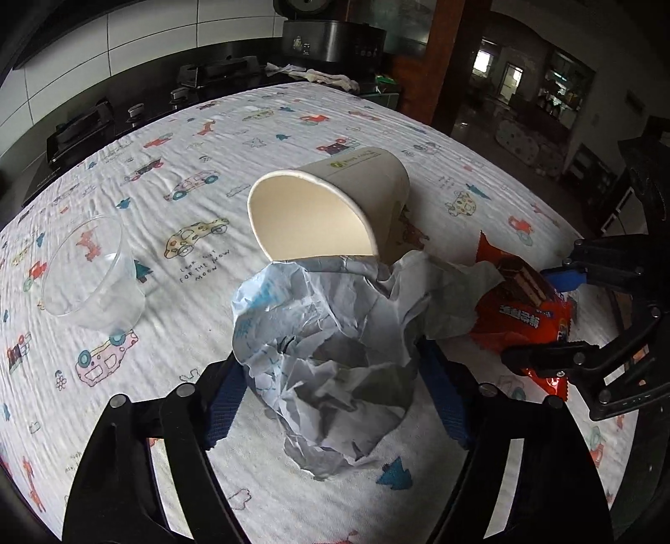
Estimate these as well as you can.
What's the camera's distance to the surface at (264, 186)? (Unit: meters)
0.113 meters

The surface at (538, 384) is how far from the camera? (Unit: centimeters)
11.2 centimeters

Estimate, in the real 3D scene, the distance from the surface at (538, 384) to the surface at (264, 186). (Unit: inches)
7.6 inches

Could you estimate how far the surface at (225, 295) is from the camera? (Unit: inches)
5.3 inches

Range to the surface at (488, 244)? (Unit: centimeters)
15.1 centimeters

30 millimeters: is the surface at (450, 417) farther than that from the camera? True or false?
True

